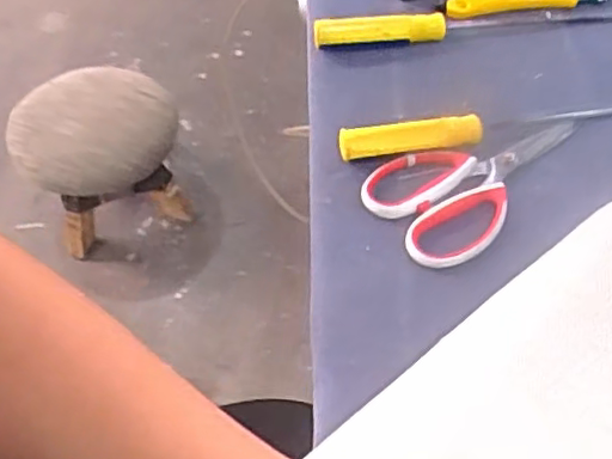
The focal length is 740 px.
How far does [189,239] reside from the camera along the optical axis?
60.34 inches

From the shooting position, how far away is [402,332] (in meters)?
0.502

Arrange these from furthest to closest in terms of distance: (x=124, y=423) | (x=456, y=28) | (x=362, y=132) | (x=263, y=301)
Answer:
(x=263, y=301) → (x=456, y=28) → (x=362, y=132) → (x=124, y=423)

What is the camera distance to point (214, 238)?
149.7 cm

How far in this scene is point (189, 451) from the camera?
33.3 cm

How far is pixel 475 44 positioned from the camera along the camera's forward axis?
25.93 inches

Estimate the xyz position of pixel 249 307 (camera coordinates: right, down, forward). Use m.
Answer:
(-0.110, 0.153, 1.473)

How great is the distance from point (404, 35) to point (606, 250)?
0.976 ft

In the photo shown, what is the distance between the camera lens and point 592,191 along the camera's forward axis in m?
0.578

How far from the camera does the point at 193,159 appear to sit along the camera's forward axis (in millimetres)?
1706

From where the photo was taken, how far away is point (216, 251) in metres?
1.526

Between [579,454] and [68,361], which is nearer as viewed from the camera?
[68,361]

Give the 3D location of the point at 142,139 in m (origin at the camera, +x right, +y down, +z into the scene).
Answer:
(-0.312, -0.174, 1.439)

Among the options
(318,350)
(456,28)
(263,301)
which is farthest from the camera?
(263,301)

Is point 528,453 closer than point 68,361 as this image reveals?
No

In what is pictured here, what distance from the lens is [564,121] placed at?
0.603m

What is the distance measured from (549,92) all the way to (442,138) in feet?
0.371

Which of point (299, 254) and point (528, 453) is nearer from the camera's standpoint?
point (528, 453)

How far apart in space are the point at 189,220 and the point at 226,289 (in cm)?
16.5

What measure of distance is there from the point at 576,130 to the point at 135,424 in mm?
430

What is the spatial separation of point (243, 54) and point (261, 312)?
70.9cm

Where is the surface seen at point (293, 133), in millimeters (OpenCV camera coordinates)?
(-27, -209, 1599)

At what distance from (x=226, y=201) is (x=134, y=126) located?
10.15 inches
